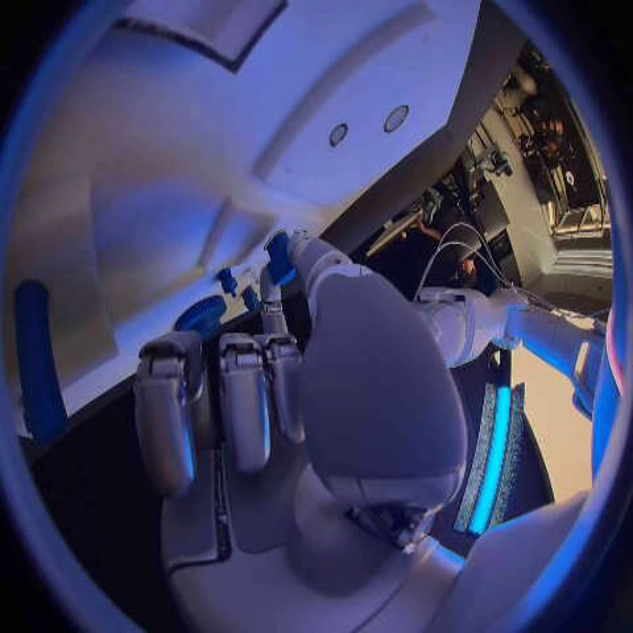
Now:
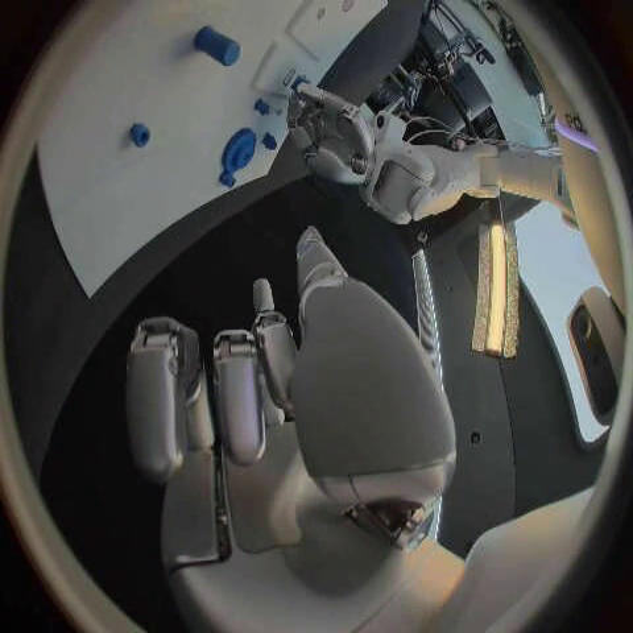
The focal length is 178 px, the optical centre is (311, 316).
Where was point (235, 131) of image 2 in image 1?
[188, 305]
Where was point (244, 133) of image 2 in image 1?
[202, 309]
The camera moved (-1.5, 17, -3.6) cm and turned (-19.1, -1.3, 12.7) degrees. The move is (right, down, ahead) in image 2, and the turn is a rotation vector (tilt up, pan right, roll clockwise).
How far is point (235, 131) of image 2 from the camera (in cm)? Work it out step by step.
Same point in image 1: (188, 305)
Lens distortion: too large to triangulate
Estimated depth ≈ 17.8 cm
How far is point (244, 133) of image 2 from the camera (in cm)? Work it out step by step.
Same point in image 1: (202, 309)
Lens distortion: too large to triangulate
Estimated depth ≈ 18.8 cm
